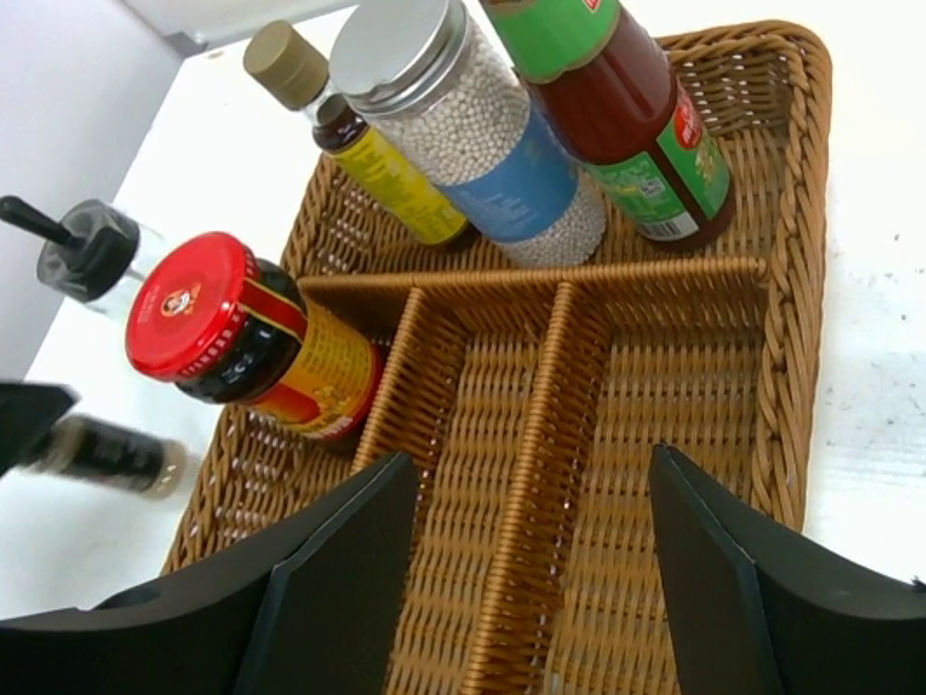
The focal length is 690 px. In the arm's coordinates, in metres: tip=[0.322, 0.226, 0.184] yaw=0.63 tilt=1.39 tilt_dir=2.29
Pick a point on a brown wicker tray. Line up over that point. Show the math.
Brown wicker tray: at (499, 652)
Where the gripper would land: (718, 590)
Gap right in the picture ≈ -0.075 m
Gap up in the picture ≈ -0.022 m
Picture right, in the arm's axes = (cos(yaw), sin(yaw)) = (cos(0.63), sin(0.63)) = (0.808, 0.589)
Picture up, in the arm's axes = (-sin(yaw), cos(yaw)) = (-0.589, 0.808)
Move = gap right × picture right + gap up × picture up = -0.075 × (0.808, 0.589) + (-0.022) × (-0.589, 0.808) = (-0.048, -0.062) m
Target = tip + move = (0.322, 0.226) + (-0.048, -0.062) = (0.274, 0.164) m
Length of the move = √((-0.048)² + (-0.062)²) = 0.078 m
Lined up before moving (within 0.02 m)? 0.078 ≥ 0.02, so no
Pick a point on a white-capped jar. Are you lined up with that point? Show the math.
White-capped jar: at (417, 66)
Where the gripper would land: (718, 590)
Gap right in the picture ≈ -0.047 m
Gap up in the picture ≈ 0.160 m
Picture right, in the arm's axes = (cos(yaw), sin(yaw)) = (cos(0.63), sin(0.63)) = (0.808, 0.589)
Picture up, in the arm's axes = (-sin(yaw), cos(yaw)) = (-0.589, 0.808)
Move = gap right × picture right + gap up × picture up = -0.047 × (0.808, 0.589) + 0.160 × (-0.589, 0.808) = (-0.132, 0.102) m
Target = tip + move = (0.322, 0.226) + (-0.132, 0.102) = (0.190, 0.328) m
Length of the move = √((-0.132)² + 0.102²) = 0.167 m
Lined up (within 0.02 m)? 0.167 ≥ 0.02, so no
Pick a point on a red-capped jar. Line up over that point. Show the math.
Red-capped jar: at (224, 327)
Where the gripper would land: (718, 590)
Gap right in the picture ≈ -0.142 m
Gap up in the picture ≈ 0.089 m
Picture right, in the arm's axes = (cos(yaw), sin(yaw)) = (cos(0.63), sin(0.63)) = (0.808, 0.589)
Picture up, in the arm's axes = (-sin(yaw), cos(yaw)) = (-0.589, 0.808)
Move = gap right × picture right + gap up × picture up = -0.142 × (0.808, 0.589) + 0.089 × (-0.589, 0.808) = (-0.167, -0.012) m
Target = tip + move = (0.322, 0.226) + (-0.167, -0.012) = (0.155, 0.214) m
Length of the move = √((-0.167)² + (-0.012)²) = 0.167 m
Lined up before moving (within 0.02 m)? 0.167 ≥ 0.02, so no
